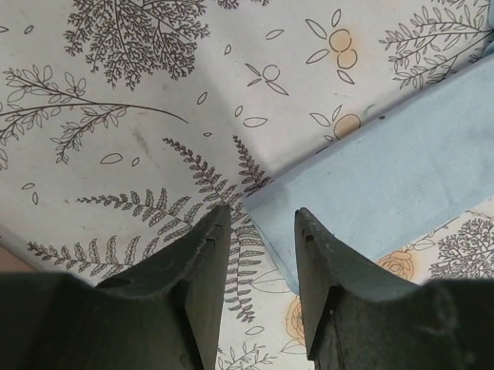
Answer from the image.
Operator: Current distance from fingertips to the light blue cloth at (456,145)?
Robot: approximately 4.0 inches
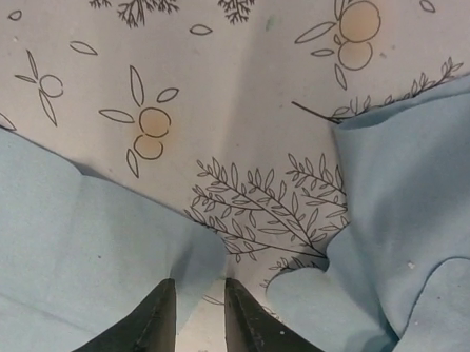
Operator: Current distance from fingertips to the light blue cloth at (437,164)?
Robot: approximately 3.4 inches
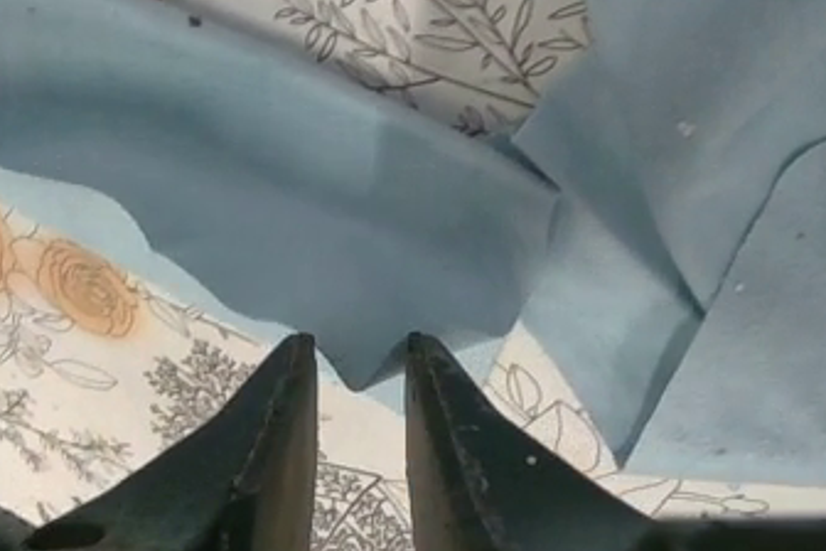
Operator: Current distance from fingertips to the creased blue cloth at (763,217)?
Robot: approximately 2.5 inches
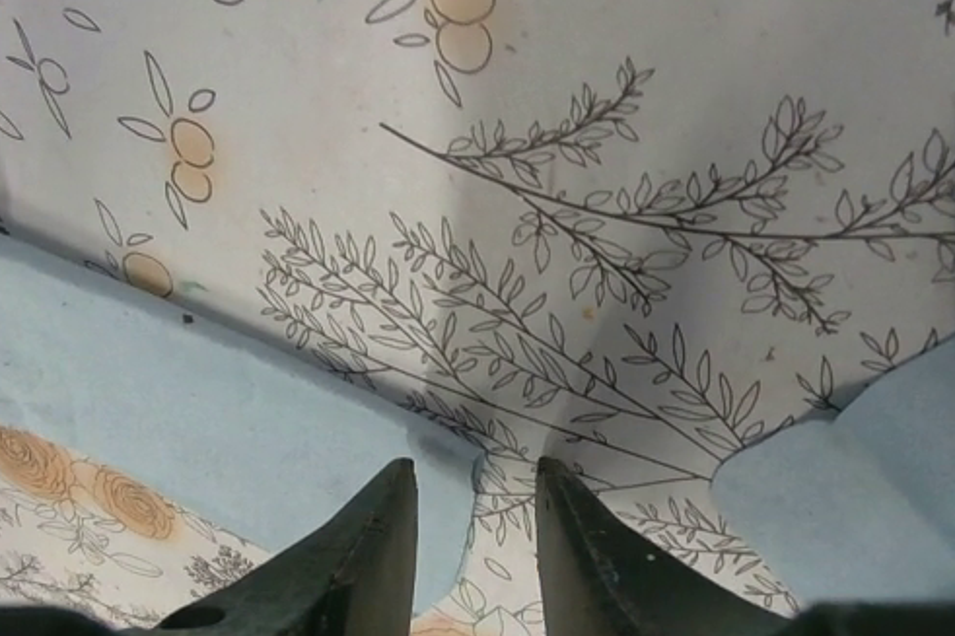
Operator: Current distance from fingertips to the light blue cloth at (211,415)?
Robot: approximately 2.8 inches
